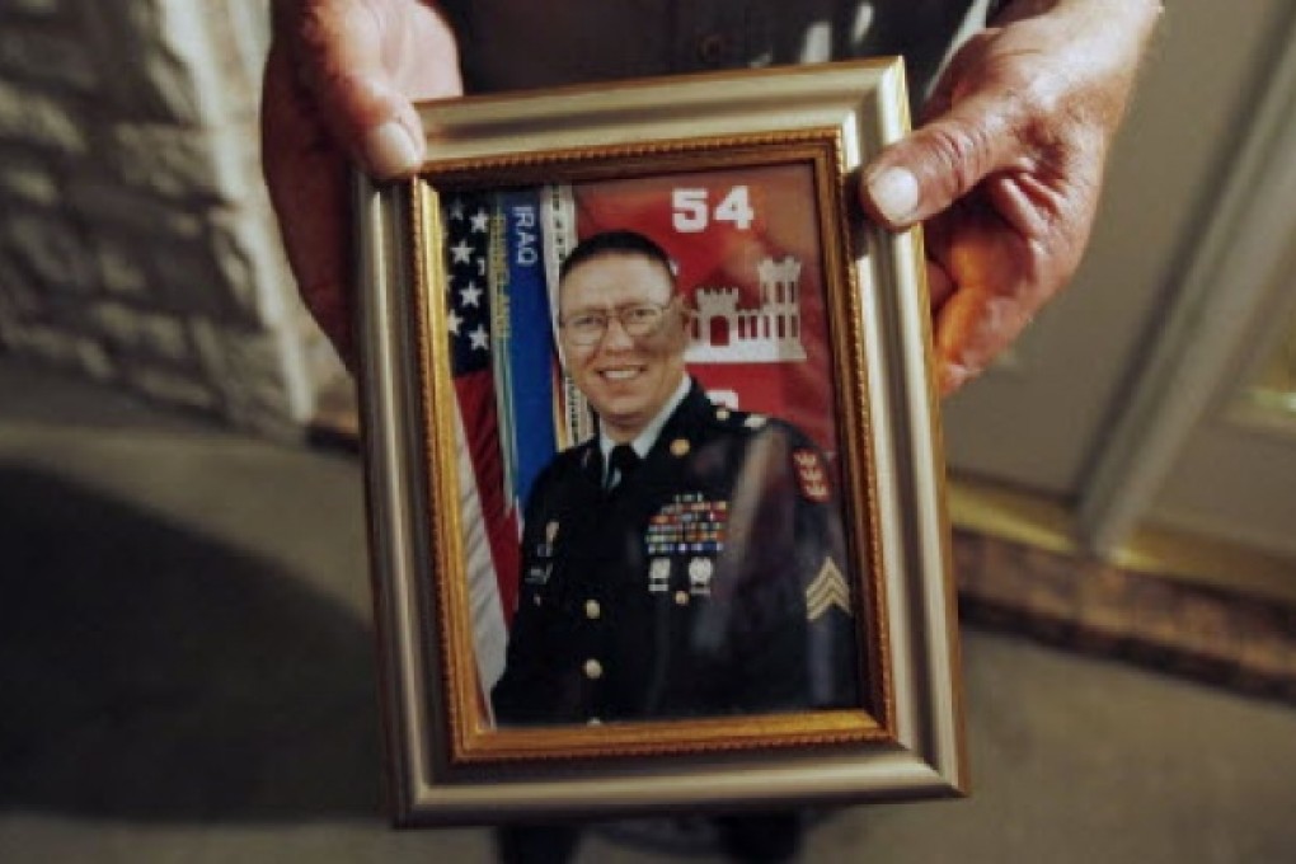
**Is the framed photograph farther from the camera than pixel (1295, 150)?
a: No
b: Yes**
a

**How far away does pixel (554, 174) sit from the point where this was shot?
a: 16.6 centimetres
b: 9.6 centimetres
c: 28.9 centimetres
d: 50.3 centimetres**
d

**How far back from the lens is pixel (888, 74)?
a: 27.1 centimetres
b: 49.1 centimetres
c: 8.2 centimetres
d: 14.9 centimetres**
b

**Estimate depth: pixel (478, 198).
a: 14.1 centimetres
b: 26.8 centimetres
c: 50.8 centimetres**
c

